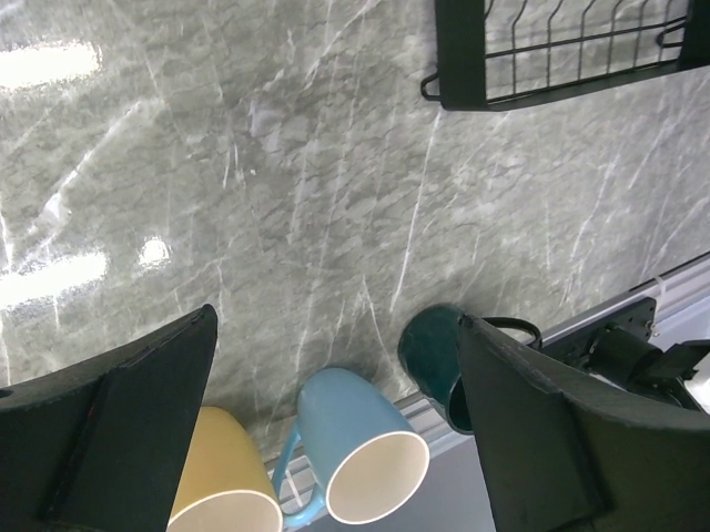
what depth is the spot at (446, 125) at
I need it in cm.
Roughly 35.2 cm.
what is distance of the spot at (51, 252) to the camera
I need it in cm.
Roughly 26.5 cm.
Guess how far the spot at (677, 41) is from the lens. I need it in cm.
Roughly 40.6 cm.
Report the depth value at the spot at (555, 422). I need it in cm.
Roughly 7.9 cm.
How far is the spot at (567, 103) from where the picture was taken? I need it in cm.
Roughly 39.8 cm.
I'd like the distance from the camera to the spot at (453, 269). I need it in cm.
Roughly 40.8 cm.
Let me know the depth of the spot at (646, 95). I need it in cm.
Roughly 43.9 cm.
